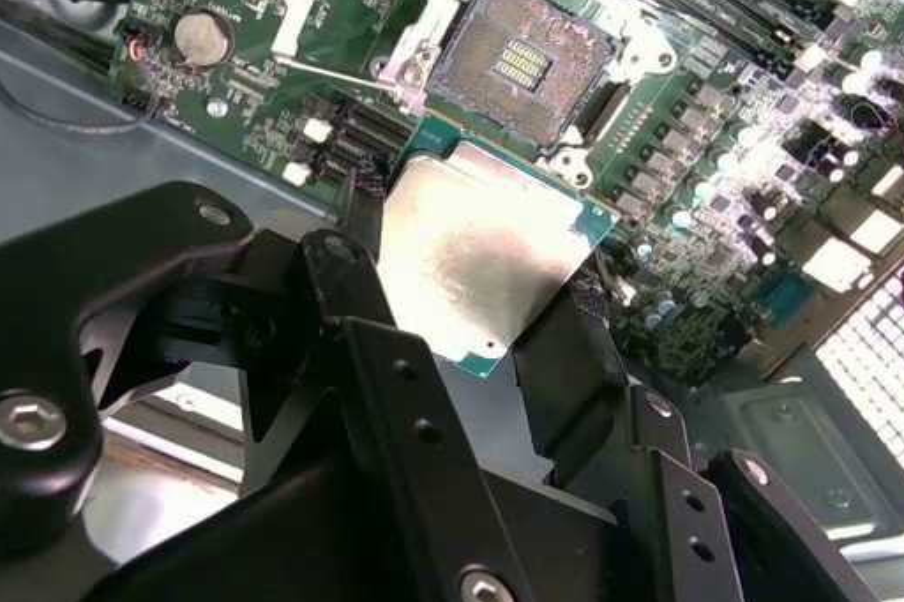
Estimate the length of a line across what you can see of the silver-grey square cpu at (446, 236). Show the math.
True size: about 4.2 cm
Opposite edges: (385, 200), (550, 299)
Apparent size = sqrt((550 - 385)^2 + (299 - 200)^2) = 192 px
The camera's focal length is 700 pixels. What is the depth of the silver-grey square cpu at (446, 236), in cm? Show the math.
Depth = focal length * true size / apparent size = 700 * 4.2 / 192 = 15.3 cm
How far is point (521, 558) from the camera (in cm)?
7.9
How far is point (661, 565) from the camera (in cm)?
8.1
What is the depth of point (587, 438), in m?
0.124
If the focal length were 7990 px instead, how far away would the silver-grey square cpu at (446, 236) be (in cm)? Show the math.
Depth = focal length * true size / apparent size = 7990 * 4.2 / 192 = 174.8 cm
